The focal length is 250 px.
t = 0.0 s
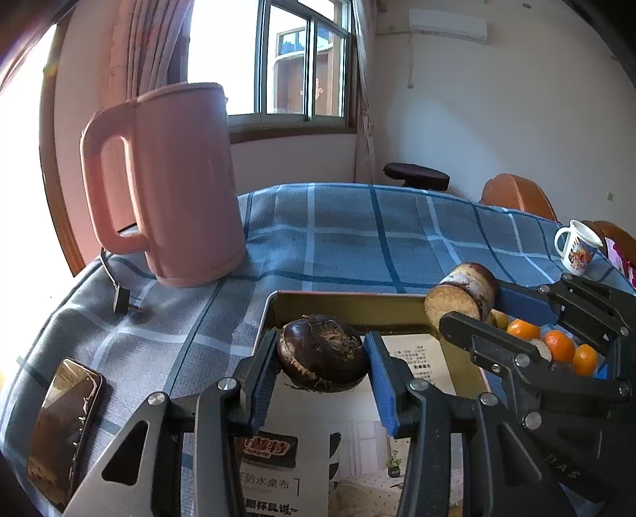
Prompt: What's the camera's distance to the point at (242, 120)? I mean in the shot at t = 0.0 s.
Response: It's 106.7 centimetres away.

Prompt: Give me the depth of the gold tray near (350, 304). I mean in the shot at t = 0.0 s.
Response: Depth: 19.1 centimetres.

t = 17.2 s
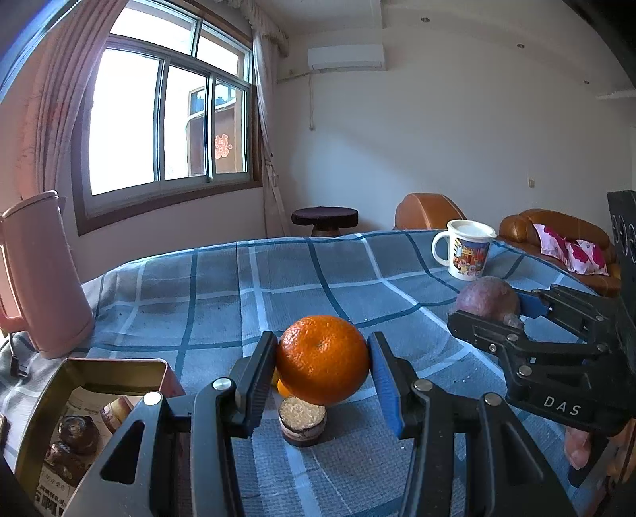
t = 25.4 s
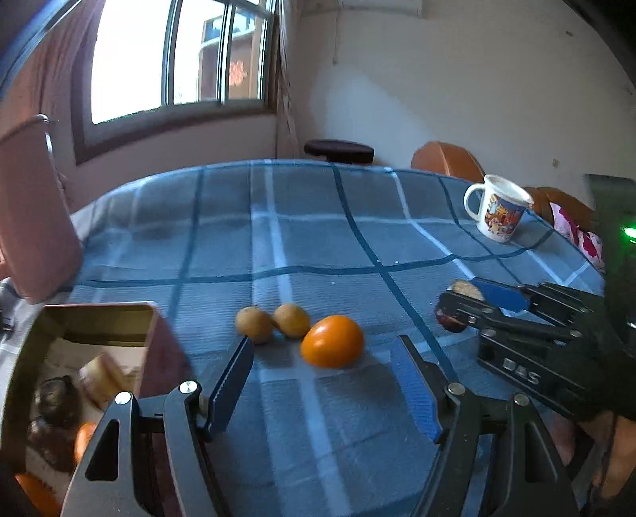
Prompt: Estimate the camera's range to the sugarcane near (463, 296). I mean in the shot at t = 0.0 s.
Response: Roughly 10.0 centimetres.

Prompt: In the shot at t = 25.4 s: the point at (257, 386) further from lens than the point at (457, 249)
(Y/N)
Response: N

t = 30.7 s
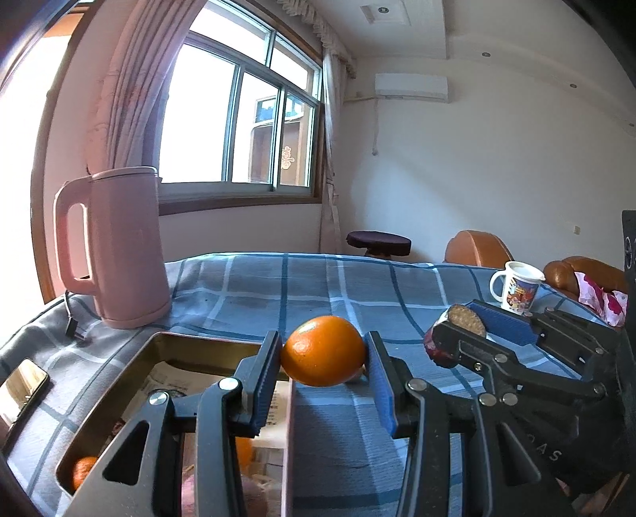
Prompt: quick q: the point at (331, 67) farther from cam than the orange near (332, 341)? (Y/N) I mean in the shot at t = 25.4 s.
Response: Y

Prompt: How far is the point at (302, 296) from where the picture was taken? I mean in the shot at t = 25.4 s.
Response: The point at (302, 296) sits about 20.4 centimetres away.

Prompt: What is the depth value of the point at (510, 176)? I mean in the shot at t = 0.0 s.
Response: Its depth is about 111.2 centimetres.

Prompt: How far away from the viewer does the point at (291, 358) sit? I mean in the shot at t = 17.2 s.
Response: About 10.2 centimetres.

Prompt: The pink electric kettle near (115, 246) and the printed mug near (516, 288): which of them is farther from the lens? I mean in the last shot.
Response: Probably the printed mug.

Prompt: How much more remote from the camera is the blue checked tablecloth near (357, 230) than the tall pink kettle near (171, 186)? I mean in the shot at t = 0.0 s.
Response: Estimated 14.7 centimetres.

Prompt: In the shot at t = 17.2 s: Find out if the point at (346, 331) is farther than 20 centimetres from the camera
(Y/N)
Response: N

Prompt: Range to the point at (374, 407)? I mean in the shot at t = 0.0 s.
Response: Depth: 15.1 centimetres.

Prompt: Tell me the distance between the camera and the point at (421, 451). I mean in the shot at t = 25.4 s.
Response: Somewhere near 10.8 centimetres.

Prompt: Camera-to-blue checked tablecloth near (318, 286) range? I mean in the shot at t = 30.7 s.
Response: 41.8 centimetres.

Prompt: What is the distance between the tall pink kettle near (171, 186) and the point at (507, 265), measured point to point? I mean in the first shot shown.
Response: Close to 48.2 centimetres.

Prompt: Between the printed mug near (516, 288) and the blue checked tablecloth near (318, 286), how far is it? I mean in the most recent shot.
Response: They're about 39.7 centimetres apart.

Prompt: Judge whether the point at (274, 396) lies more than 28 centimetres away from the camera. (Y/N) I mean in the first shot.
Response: N

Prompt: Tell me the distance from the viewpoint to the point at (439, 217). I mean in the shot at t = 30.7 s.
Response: Depth: 225.7 centimetres.

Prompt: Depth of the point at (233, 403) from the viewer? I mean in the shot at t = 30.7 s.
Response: 7.0 centimetres or so.

